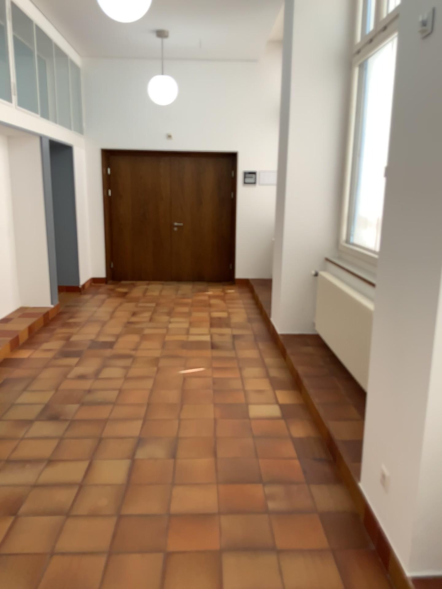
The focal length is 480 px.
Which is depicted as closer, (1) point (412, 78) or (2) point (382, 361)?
(1) point (412, 78)

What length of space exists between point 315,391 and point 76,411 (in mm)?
1762

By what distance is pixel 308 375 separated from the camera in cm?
397

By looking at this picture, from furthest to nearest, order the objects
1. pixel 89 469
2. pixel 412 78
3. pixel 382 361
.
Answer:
pixel 89 469, pixel 382 361, pixel 412 78

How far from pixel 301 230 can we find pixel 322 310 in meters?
0.87

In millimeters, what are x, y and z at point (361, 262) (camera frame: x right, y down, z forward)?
(1268, -231, 4312)

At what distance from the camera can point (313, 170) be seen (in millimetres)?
4789

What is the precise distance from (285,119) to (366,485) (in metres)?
3.50

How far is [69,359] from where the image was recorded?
4.48m

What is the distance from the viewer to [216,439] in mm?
3102

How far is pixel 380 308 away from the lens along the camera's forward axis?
2041mm

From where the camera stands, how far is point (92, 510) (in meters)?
2.39

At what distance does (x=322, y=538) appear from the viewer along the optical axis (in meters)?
2.22

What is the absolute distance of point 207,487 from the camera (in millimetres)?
2592

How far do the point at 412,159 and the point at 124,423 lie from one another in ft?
8.03

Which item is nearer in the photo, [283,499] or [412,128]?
[412,128]

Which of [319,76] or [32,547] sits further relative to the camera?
[319,76]

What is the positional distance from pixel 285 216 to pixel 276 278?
0.64 m

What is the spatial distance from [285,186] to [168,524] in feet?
11.2

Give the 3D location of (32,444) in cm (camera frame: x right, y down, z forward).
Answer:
(-117, 97, 299)

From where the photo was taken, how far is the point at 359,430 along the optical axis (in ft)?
9.96

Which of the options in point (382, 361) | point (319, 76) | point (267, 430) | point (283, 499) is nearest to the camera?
point (382, 361)

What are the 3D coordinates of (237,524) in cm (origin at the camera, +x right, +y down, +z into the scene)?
(8, 114, 231)
